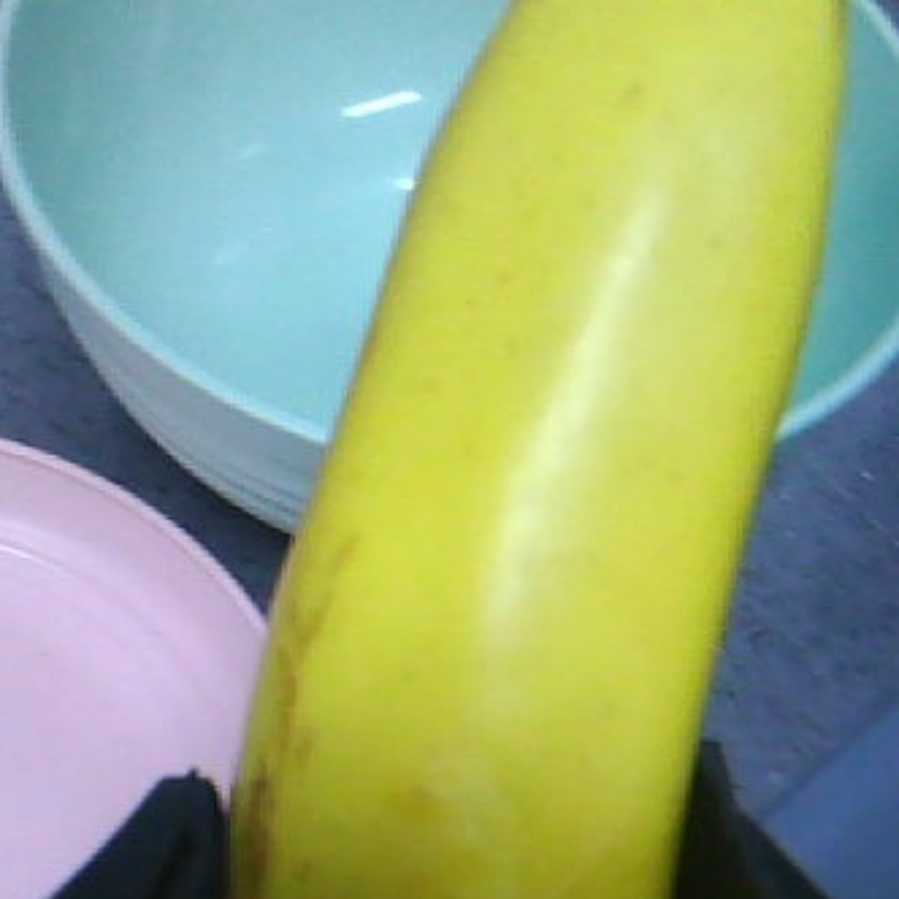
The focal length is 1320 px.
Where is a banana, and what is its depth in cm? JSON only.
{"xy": [510, 580], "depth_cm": 10.5}
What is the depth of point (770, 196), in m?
0.115
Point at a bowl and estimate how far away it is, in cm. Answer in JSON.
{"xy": [209, 161], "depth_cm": 34.0}
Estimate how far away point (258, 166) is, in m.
0.350
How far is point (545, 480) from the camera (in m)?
0.107
